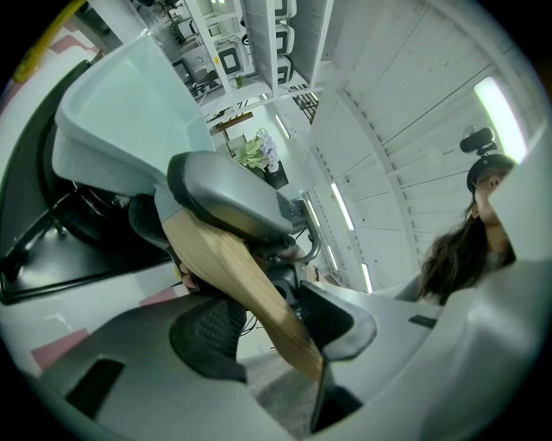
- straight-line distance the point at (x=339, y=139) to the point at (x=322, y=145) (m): 0.83
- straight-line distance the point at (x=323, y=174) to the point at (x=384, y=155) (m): 2.07
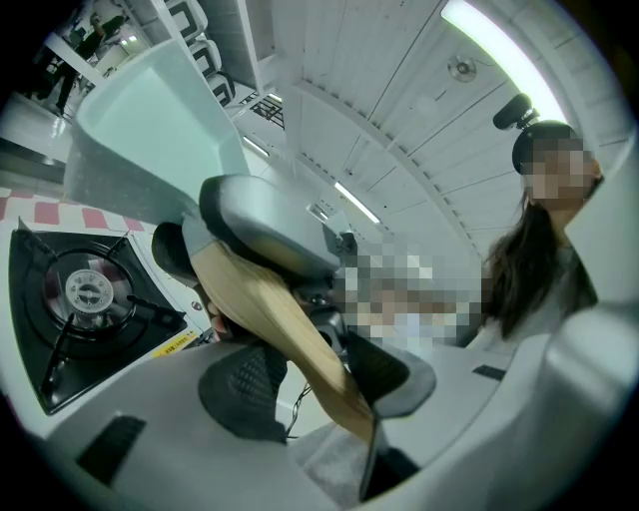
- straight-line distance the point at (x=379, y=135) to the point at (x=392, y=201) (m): 1.32
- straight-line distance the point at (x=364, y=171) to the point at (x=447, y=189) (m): 1.43
